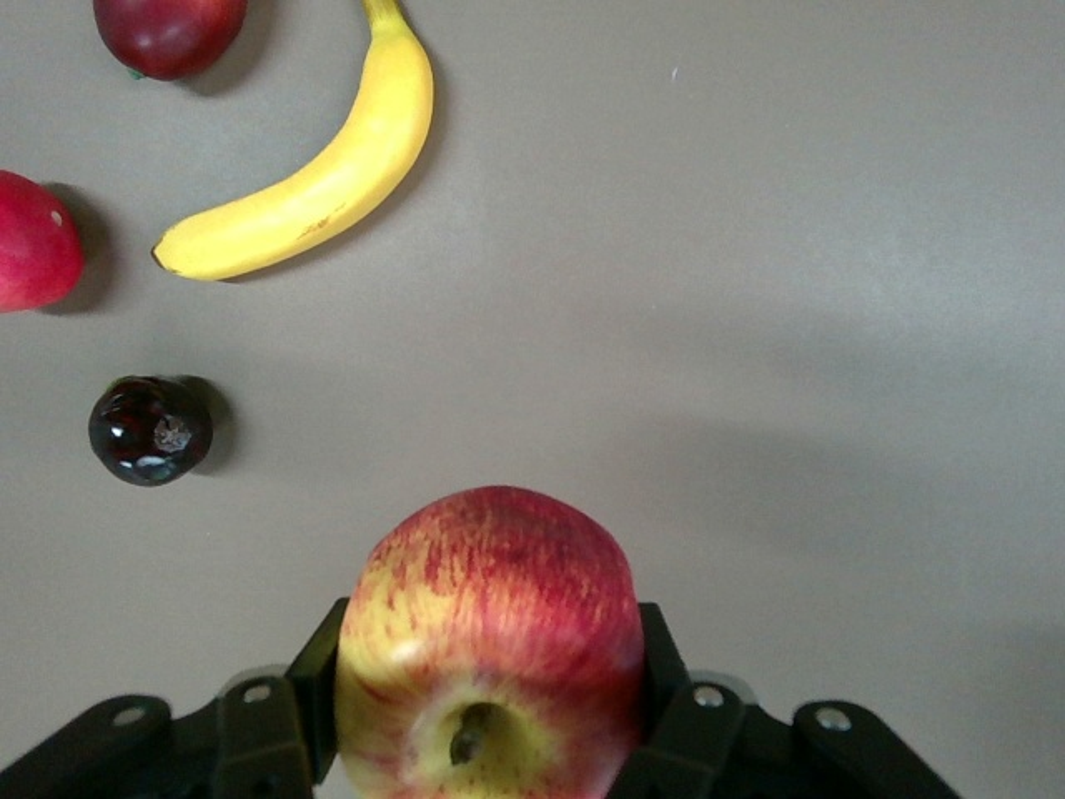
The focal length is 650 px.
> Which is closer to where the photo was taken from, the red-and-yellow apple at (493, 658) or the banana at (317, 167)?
the red-and-yellow apple
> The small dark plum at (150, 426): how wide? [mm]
~60 millimeters
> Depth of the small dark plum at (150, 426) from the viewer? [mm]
~345 millimeters
